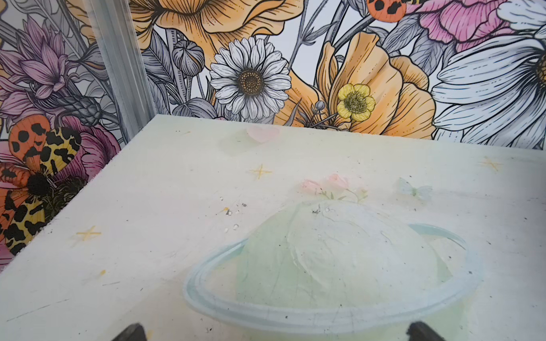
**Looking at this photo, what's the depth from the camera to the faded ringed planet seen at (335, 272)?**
23.8 centimetres

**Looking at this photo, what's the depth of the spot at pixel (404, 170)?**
36.0 centimetres

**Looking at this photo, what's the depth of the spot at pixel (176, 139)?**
40.6 centimetres

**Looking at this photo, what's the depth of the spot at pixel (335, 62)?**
39.9 centimetres

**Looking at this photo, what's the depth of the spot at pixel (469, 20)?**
34.8 centimetres

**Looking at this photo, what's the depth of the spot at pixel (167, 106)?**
47.9 centimetres

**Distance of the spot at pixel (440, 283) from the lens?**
23.0 centimetres

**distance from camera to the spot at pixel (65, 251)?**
25.0 centimetres

